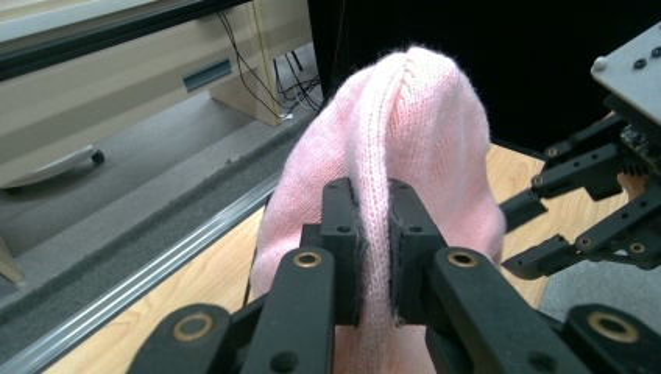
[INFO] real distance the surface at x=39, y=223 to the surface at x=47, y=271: 0.28 metres
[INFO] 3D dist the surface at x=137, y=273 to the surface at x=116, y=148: 0.83 metres
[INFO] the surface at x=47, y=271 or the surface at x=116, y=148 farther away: the surface at x=116, y=148
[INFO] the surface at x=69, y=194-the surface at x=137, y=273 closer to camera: the surface at x=137, y=273
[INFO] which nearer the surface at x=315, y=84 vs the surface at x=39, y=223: the surface at x=39, y=223
